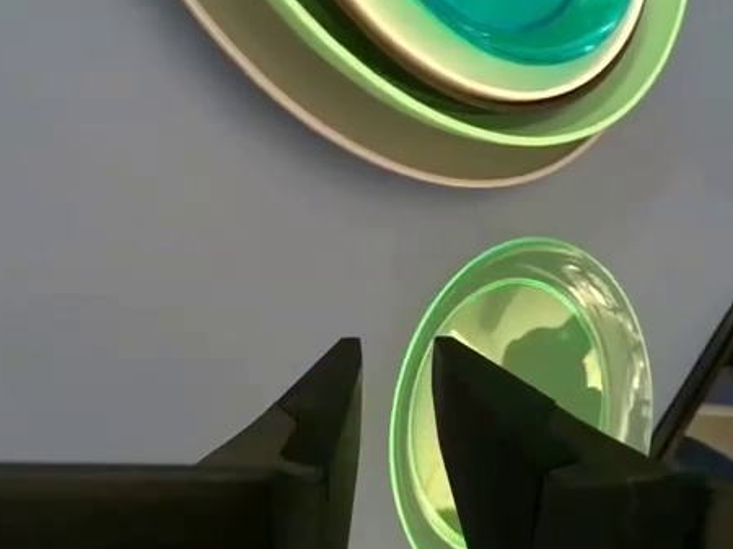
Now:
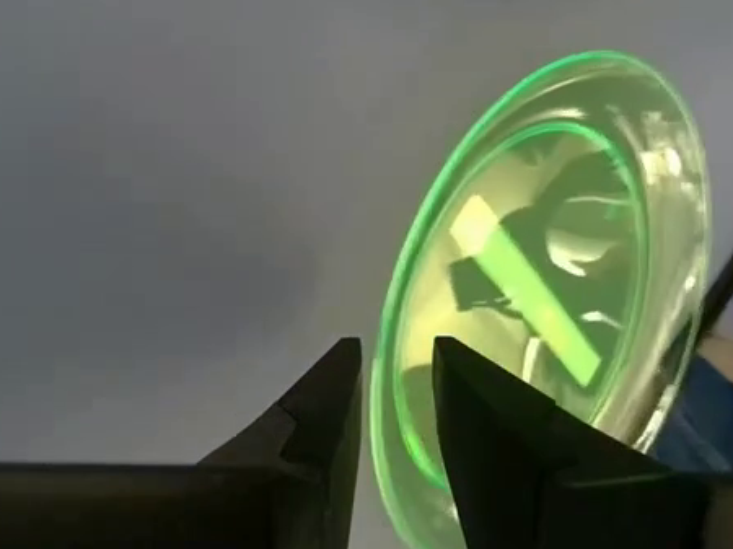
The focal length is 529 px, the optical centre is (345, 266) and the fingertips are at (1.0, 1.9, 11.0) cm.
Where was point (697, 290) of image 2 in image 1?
[645, 391]
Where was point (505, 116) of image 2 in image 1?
[467, 279]
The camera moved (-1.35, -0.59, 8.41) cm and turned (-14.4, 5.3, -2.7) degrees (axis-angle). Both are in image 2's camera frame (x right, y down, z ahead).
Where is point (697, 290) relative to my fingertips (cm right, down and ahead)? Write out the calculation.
Match in image 1: (645, 391)
Lens distortion: small
Without the rotation = (645, 391) rotated by (14.4, -5.3, 2.7) degrees = (573, 265)
Parallax in x = 573 - 697 = -124 px
Pixels from centre = 573 - 345 = 228 px
Depth = (focal length · move right - pixels from centre · move ahead) / parallax = (529 · (-1.35) - 228 · 8.41) / (-124) = (-714.15 - 1917.48) / (-124) = -2631.63 / (-124) = 21.2 cm
Right of the camera ≈ 14.3 cm
Down from the camera ≈ 1.0 cm
Offset = (right, down, depth) - fingertips = (14.3, 1.0, 21.2) - (1.0, 1.9, 11.0) = (13.3, -0.9, 10.2) cm
Between the fingers? no
